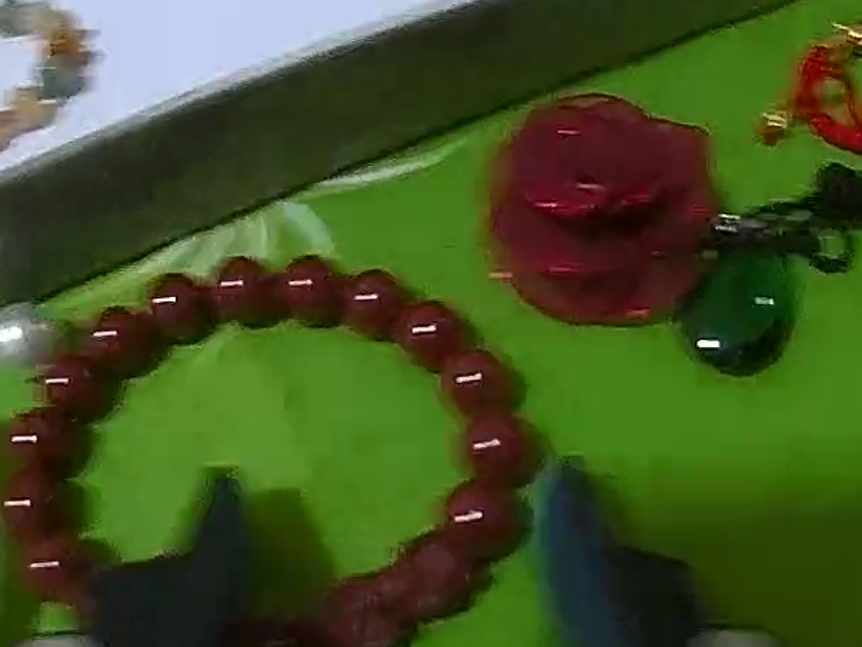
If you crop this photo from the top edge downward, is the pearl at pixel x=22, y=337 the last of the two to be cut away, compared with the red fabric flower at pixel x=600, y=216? yes
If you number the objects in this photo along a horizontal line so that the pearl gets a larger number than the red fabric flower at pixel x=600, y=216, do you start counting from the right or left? right
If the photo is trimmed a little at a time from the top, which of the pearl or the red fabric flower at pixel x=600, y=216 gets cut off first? the red fabric flower
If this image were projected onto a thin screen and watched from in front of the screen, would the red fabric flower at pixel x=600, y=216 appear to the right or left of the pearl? right
